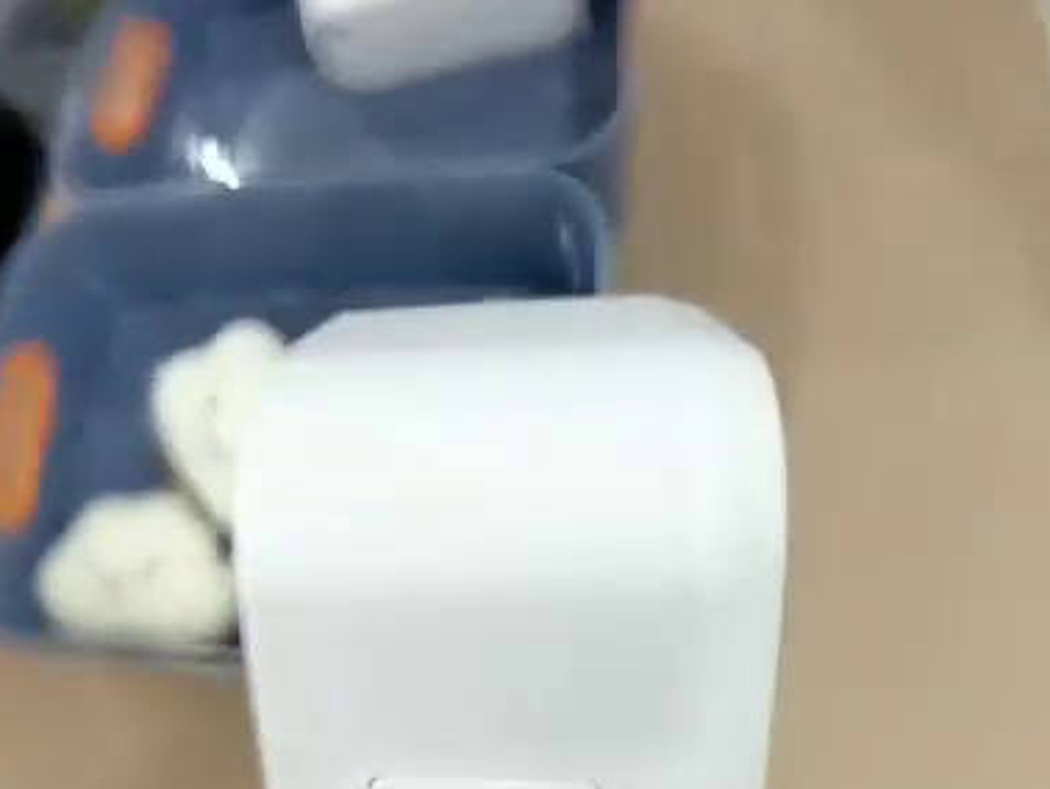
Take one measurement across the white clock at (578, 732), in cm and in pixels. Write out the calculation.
Physical span: about 4.5 cm
Opposite edges: (260, 741), (769, 728)
Span in pixels = sqrt((769 - 260)^2 + (741 - 728)^2) = 509 px
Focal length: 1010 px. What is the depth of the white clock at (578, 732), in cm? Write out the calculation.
Distance = focal length * physical span / span in pixels = 1010 * 4.5 / 509 = 8.9 cm
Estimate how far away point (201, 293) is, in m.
0.488
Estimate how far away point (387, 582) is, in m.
0.081
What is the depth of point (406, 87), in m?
0.518
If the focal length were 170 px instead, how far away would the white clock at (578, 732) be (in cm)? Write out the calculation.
Distance = focal length * physical span / span in pixels = 170 * 4.5 / 509 = 1.5 cm
